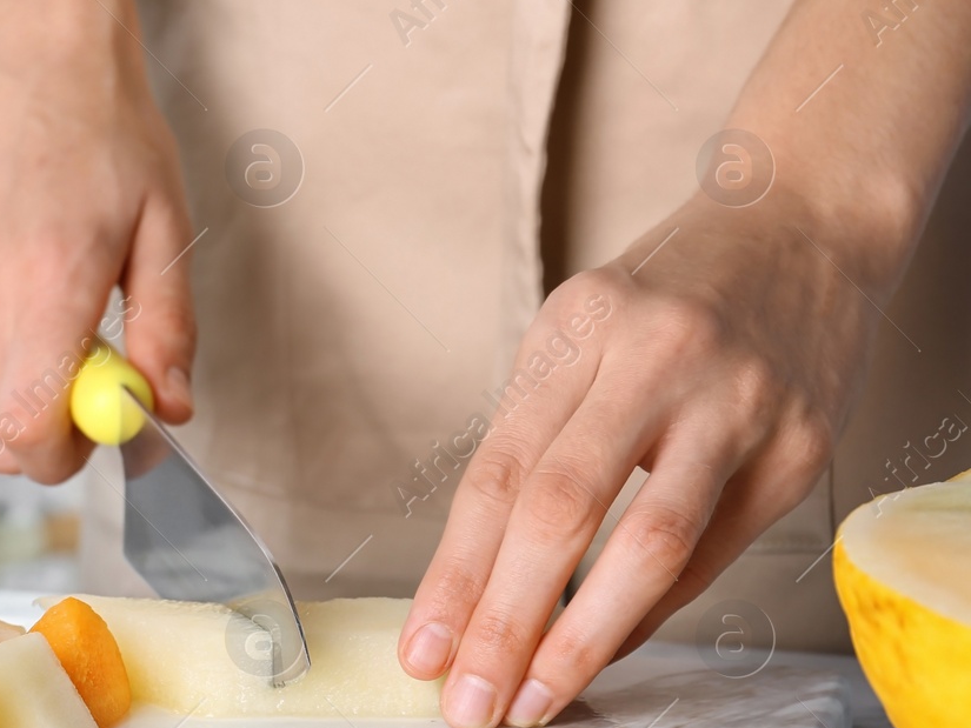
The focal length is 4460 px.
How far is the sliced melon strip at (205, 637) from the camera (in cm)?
112.4
